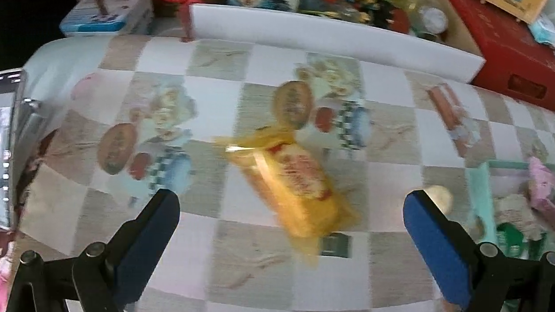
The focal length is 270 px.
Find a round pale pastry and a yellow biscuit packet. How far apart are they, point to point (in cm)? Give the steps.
Round pale pastry: at (442, 197), depth ≈ 19.0 cm
Yellow biscuit packet: at (282, 171), depth ≈ 17.4 cm
Gap across the image ≈ 13.2 cm
Depth gap = 19.0 - 17.4 = 1.6 cm
Straight-line distance = √(gap across the image² + depth gap²) = √(13.2² + 1.6²) = 13.3 cm
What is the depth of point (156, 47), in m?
0.27
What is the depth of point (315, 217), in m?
0.17
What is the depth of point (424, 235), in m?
0.09
